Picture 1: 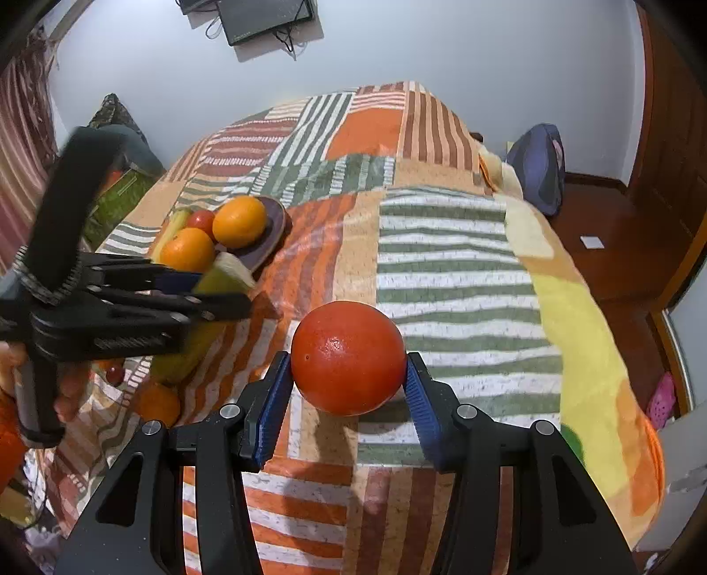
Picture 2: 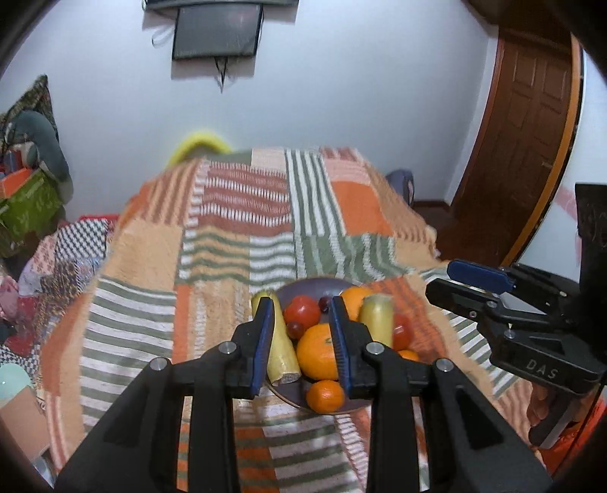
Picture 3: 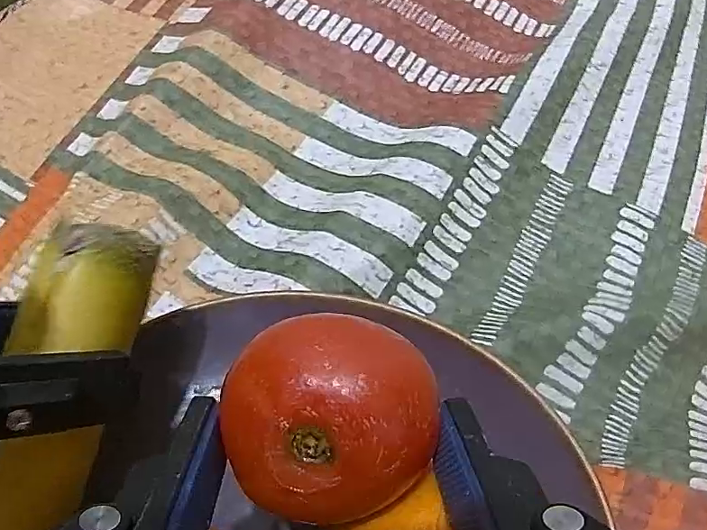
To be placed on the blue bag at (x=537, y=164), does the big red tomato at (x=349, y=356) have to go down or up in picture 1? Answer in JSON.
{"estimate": "up"}
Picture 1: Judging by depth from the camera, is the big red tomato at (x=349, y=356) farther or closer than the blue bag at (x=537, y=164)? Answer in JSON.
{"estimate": "closer"}
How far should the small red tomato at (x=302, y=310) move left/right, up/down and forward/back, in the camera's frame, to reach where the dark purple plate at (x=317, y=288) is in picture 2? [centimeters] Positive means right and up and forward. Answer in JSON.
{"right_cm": 2.0, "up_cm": 1.6, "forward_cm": 5.6}
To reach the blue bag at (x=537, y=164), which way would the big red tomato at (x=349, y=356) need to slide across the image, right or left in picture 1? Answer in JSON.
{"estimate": "right"}
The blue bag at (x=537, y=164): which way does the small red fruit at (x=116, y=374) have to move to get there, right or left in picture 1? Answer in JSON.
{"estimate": "right"}
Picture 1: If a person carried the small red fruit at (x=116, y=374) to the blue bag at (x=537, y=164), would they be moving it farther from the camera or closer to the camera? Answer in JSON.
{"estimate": "farther"}
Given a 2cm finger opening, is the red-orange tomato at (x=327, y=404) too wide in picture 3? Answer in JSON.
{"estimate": true}
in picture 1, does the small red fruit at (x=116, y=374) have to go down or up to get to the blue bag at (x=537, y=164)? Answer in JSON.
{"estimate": "up"}
